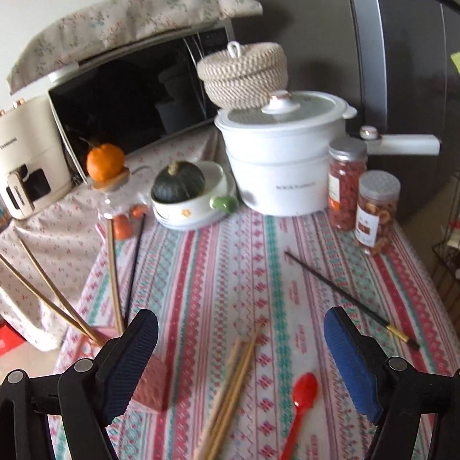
the green squash seen at (x=185, y=191) span across (cm)	10.7
the red spoon seen at (x=299, y=400) camera depth (cm)	23.9
which farther the white pot seen at (x=277, y=159) vs the green squash seen at (x=185, y=191)	green squash
Euclidean distance the black chopstick seen at (x=348, y=297) to the holder seen at (x=150, y=382) (cm)	27.3
further back: the holder seen at (x=150, y=382) or the black chopstick seen at (x=348, y=297)	black chopstick
